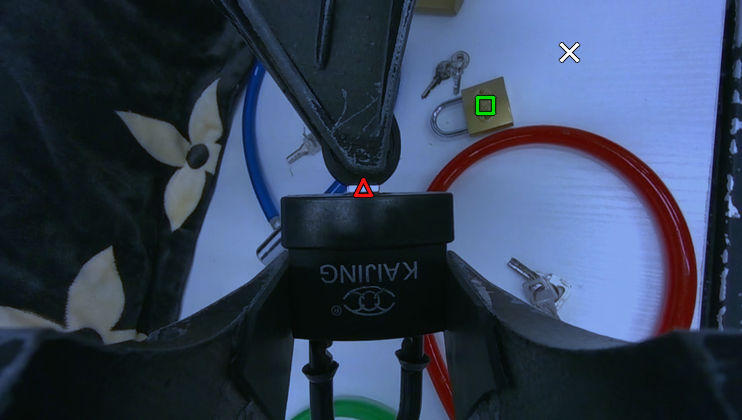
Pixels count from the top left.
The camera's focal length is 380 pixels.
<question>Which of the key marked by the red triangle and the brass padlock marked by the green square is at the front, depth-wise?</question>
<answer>the key</answer>
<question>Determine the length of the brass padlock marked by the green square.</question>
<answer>5.8cm</answer>
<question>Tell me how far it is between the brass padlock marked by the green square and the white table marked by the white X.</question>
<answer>6.5cm</answer>
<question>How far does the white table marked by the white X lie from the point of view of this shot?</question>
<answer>25.9cm</answer>
